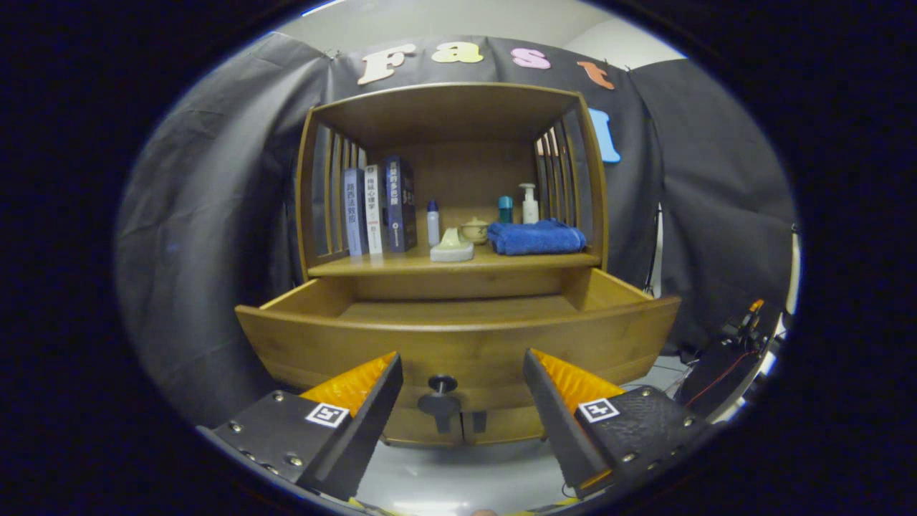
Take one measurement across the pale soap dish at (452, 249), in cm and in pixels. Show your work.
True span ≈ 6.5 cm
Edge pixels: (435, 245), (473, 245)
Apparent span = 473 - 435 = 38 px
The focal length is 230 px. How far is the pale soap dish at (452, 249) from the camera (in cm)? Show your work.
Distance from the camera = focal length * true span / apparent span = 230 * 6.5 / 38 = 39.3 cm
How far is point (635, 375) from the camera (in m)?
0.180
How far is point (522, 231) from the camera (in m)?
0.419
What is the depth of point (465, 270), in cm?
36.0
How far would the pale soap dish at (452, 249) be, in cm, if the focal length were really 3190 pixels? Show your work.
Distance from the camera = focal length * true span / apparent span = 3190 * 6.5 / 38 = 545.7 cm
